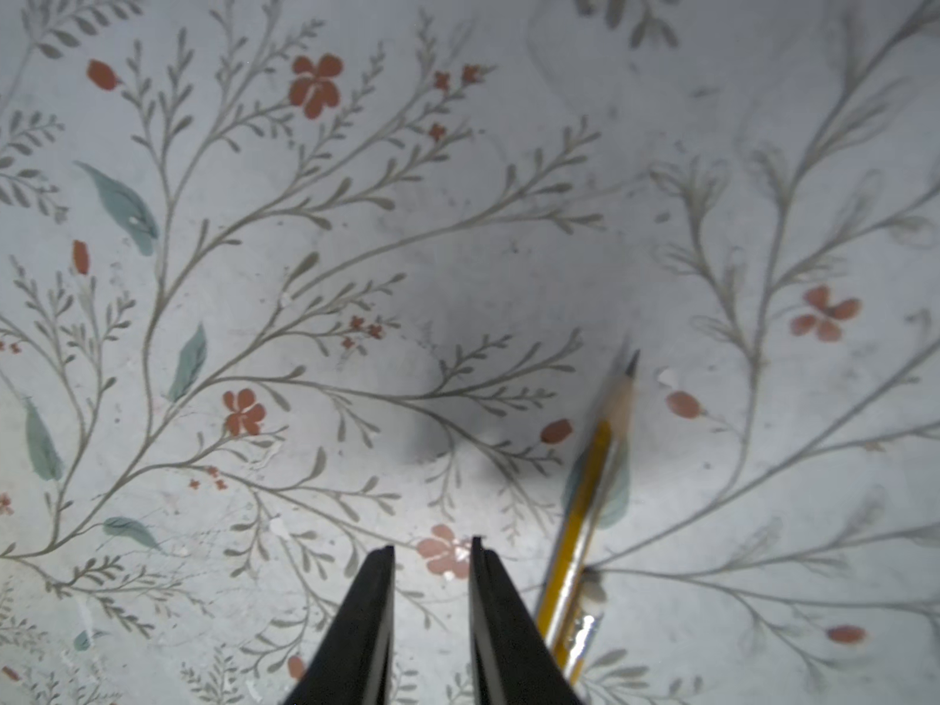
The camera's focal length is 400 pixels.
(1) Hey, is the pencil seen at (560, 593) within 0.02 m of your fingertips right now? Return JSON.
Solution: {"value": false}
